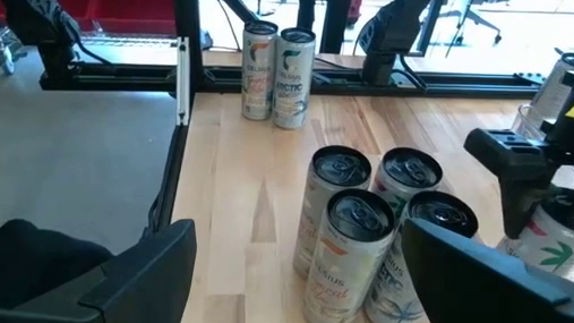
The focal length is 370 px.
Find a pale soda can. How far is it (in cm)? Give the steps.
Position in the image: (260, 30)
Edge pixels: (254, 119), (261, 21)
Apparent size = √((261 - 254)² + (119 - 21)²) = 98 px
Actual size ≈ 16.0 cm
Distance from the camera = focal length · actual size / apparent size = 370 · 16.0 / 98 = 60.4 cm
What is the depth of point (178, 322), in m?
0.092
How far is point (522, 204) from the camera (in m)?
0.308
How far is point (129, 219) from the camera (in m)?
1.519
